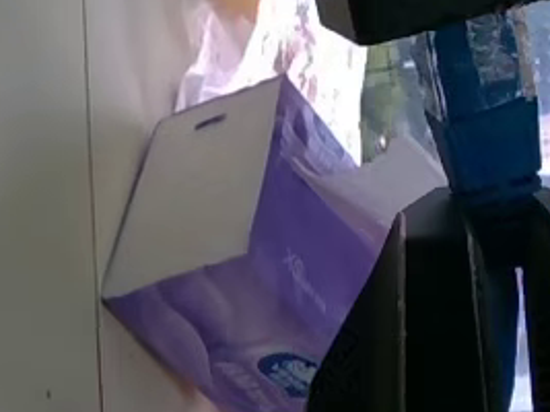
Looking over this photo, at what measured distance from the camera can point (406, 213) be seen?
90mm

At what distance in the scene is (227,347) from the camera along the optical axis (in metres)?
0.27

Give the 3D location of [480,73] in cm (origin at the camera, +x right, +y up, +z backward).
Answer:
(2.0, 1.3, -7.7)

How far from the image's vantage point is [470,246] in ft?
0.27

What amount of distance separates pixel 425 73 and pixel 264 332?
0.634 ft

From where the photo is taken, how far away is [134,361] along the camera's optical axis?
0.28m

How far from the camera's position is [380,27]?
66 mm

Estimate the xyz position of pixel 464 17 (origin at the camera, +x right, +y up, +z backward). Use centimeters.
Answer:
(1.6, 1.6, -6.8)

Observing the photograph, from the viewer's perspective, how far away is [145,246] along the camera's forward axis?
0.27m

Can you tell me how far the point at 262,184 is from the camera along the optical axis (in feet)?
0.84

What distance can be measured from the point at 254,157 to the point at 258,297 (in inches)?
1.79

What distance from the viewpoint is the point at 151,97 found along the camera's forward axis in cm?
33.8

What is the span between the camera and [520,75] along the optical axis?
78 mm

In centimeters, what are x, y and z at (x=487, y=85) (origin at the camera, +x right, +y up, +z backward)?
(2.1, 1.2, -7.9)
